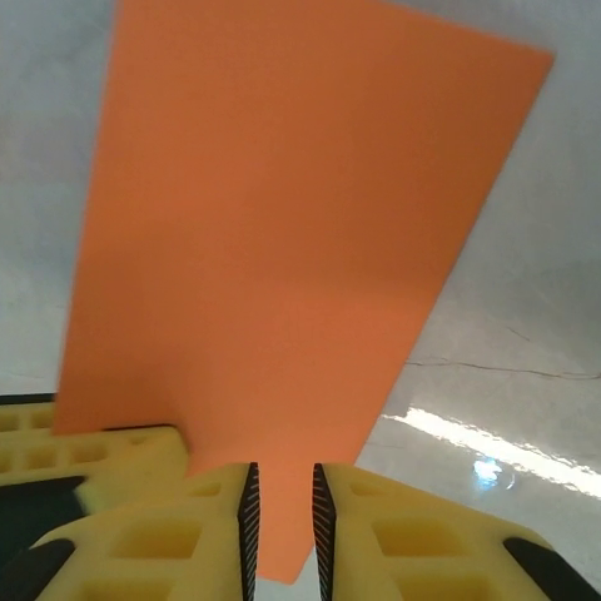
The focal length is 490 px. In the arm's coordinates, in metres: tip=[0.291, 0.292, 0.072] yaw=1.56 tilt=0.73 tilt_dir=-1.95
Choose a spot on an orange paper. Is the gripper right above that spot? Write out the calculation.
Orange paper: pixel (302, 153)
Where the gripper would land: (423, 390)
Gap right in the image ≈ -0.024 m
Gap up in the image ≈ 0.064 m
Image right, in the arm's axes = (cos(yaw), sin(yaw)) = (cos(1.56), sin(1.56)) = (0.011, 1.000)
Image up, in the arm's axes = (-sin(yaw), cos(yaw)) = (-1.000, 0.011)
Move = gap right · image right + gap up · image up = -0.024 · (0.011, 1.000) + 0.064 · (-1.000, 0.011) = (-0.064, -0.023) m
Target = tip + move = (0.291, 0.292) + (-0.064, -0.023) = (0.227, 0.269) m
Length of the move = √((-0.064)² + (-0.023)²) = 0.068 m
Lined up (within 0.02 m)? 0.068 ≥ 0.02, so no
